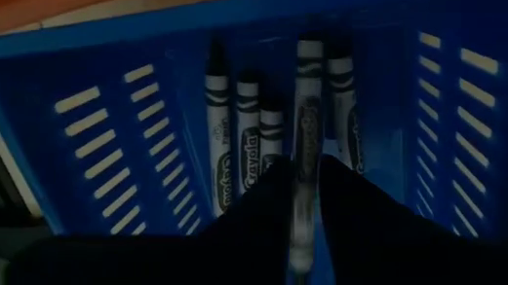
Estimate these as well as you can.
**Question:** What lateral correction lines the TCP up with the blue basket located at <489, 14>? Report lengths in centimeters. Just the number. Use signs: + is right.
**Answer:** 2.9

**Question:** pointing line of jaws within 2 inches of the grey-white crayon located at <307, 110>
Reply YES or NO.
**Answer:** YES.

